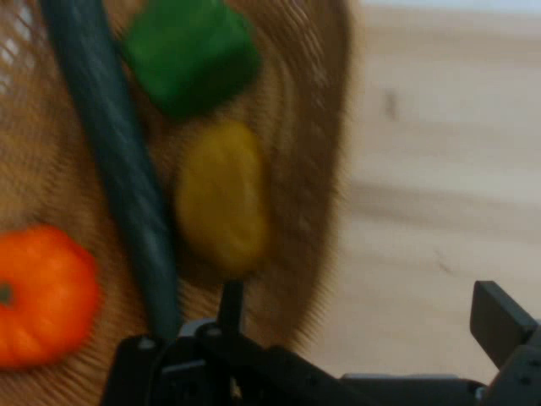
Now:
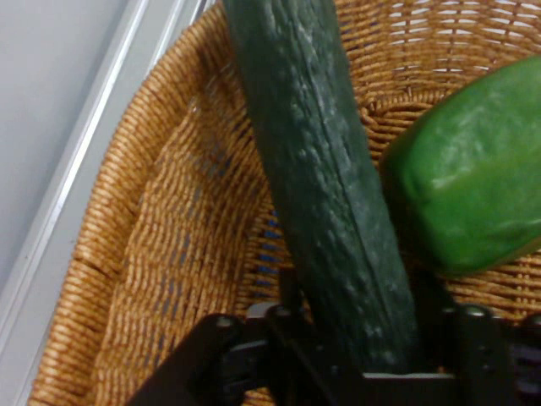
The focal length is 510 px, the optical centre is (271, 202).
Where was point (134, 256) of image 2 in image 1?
out of view
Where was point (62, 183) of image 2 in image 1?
out of view
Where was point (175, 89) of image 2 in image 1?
out of view
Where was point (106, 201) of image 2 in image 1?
out of view
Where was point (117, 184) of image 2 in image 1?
out of view
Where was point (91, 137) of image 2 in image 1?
out of view
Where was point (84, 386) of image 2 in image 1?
out of view
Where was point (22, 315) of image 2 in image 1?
out of view
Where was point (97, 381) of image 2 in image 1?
out of view
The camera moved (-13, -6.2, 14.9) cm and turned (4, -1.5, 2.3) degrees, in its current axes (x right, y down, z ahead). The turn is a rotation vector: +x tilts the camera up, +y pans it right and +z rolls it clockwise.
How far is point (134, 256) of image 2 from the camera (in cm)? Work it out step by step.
In image 1: out of view, so can't triangulate
Depth by eye ≈ 19.5 cm
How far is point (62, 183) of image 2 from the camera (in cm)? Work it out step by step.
In image 1: out of view, so can't triangulate
Depth by eye ≈ 33.6 cm
